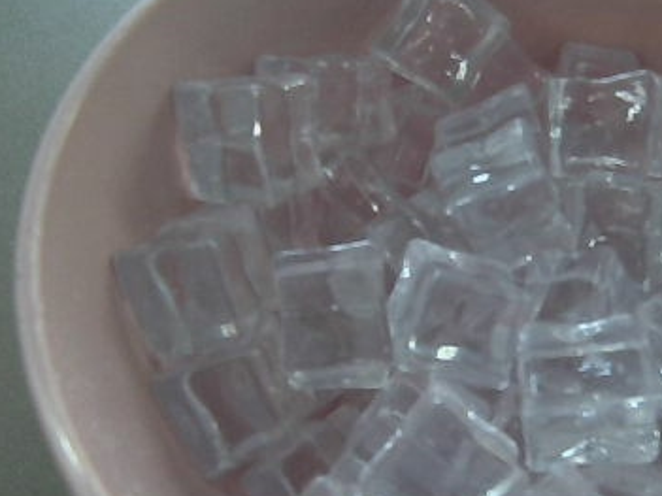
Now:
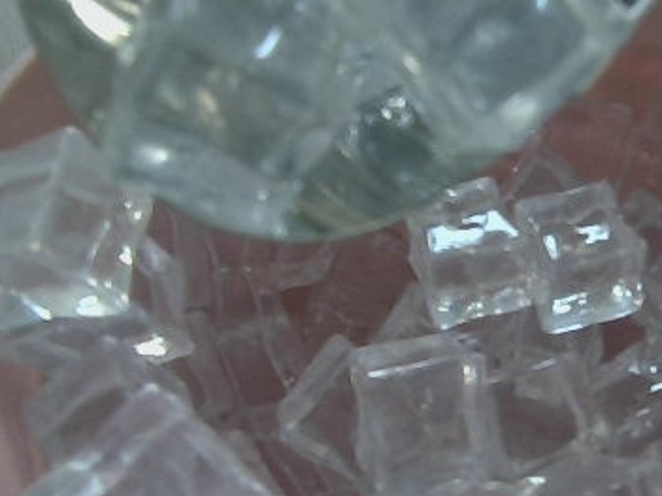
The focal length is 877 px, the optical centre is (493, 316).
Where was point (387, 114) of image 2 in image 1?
moved
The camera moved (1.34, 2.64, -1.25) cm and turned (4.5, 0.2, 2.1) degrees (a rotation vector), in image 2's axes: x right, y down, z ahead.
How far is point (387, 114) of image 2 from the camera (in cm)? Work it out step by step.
Match in image 1: it moved, so can't triangulate
Estimated depth ≈ 11.5 cm
